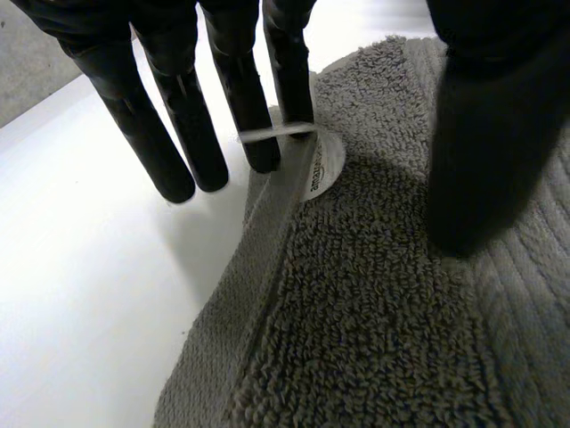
Question: what is distance of the spot at [37, 146] to the camera
Options: 62.8 centimetres | 38.0 centimetres
Answer: 38.0 centimetres

Question: Estimate how far the spot at [14, 215] lies from the spot at [47, 69] in the physical scene.
Options: 20.7 centimetres | 12.6 centimetres | 34.1 centimetres
Answer: 34.1 centimetres

Question: Say the depth of the spot at [14, 215].
Options: 60.2 centimetres | 30.1 centimetres
Answer: 30.1 centimetres

